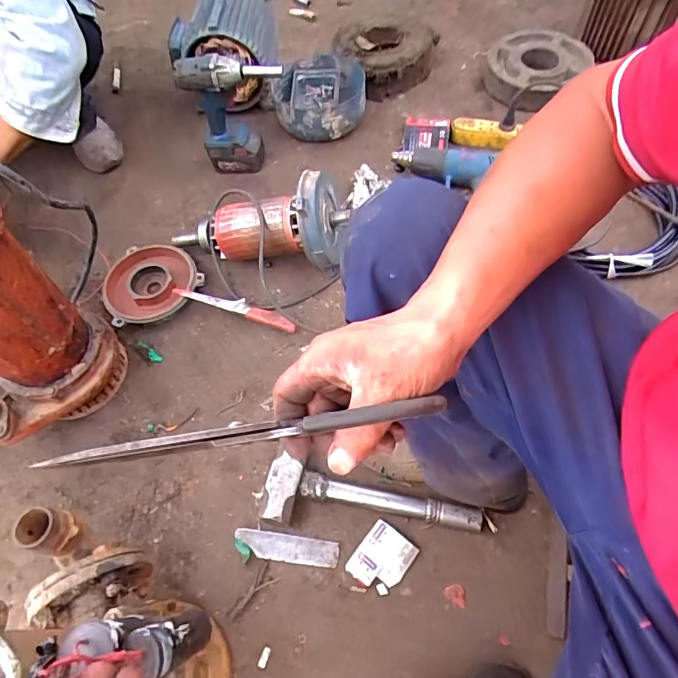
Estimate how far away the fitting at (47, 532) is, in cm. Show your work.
Opposite edges: (12, 532), (80, 531)
Actual size across the view ≈ 8.3 cm
Size in the image = √((80 − 12)² + (532 − 531)²) = 68 px
Focal length ≈ 480 px
Distance from the camera = focal length × actual size / size in the image = 480 × 8.3 / 68 = 58.6 cm
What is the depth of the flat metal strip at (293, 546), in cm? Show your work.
Opposite edges: (236, 540), (339, 556)
Actual size across the view ≈ 15.6 cm
Size in the image = √((339 − 236)² + (556 − 540)²) = 104 px
Distance from the camera = focal length × actual size / size in the image = 480 × 15.6 / 104 = 72.0 cm
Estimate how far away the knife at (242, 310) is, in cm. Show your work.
Opposite edges: (175, 288), (296, 330)
Actual size across the view ≈ 24.5 cm
Size in the image = √((296 − 175)² + (330 − 288)²) = 128 px
Distance from the camera = focal length × actual size / size in the image = 480 × 24.5 / 128 = 91.9 cm
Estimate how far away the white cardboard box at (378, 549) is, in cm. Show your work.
Opposite edges: (401, 533), (363, 584)
Actual size across the view ≈ 9.1 cm
Size in the image = √((401 − 363)² + (584 − 533)²) = 64 px
Distance from the camera = focal length × actual size / size in the image = 480 × 9.1 / 64 = 68.2 cm
